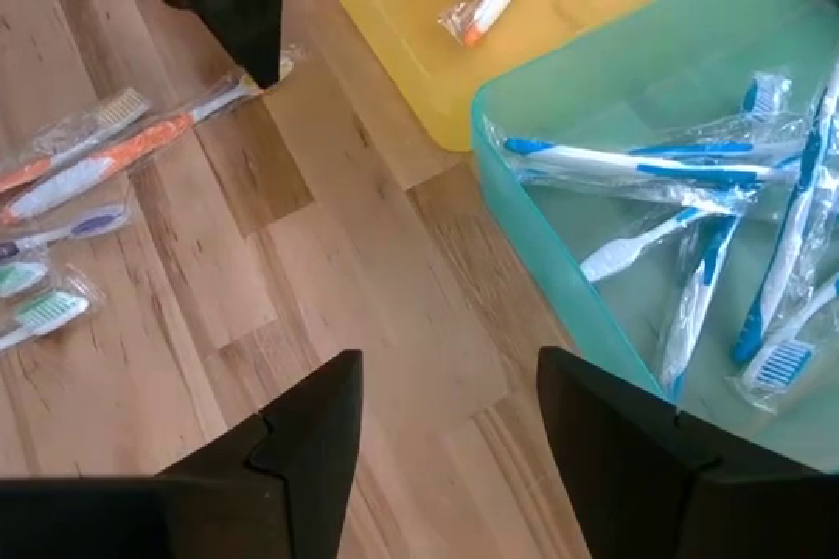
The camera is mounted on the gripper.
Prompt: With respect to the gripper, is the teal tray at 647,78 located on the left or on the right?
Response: right

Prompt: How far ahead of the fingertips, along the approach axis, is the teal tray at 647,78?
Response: 7.7 in

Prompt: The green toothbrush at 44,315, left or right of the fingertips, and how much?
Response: left 7.7 in

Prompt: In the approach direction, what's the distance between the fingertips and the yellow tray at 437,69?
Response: 8.7 in

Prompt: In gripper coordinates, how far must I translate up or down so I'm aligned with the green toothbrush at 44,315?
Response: down 2.0 in

